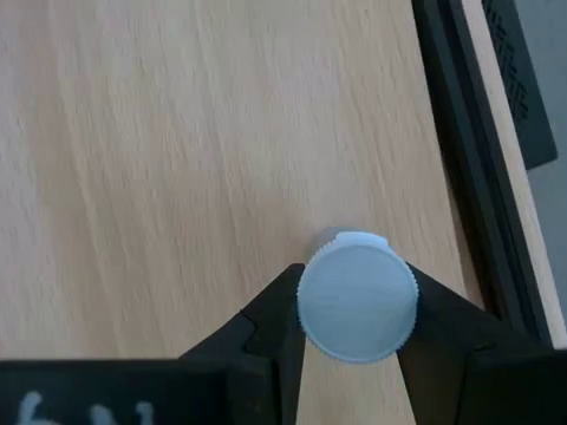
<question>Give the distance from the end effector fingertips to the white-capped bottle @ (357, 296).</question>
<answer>Around 2.5 cm.</answer>
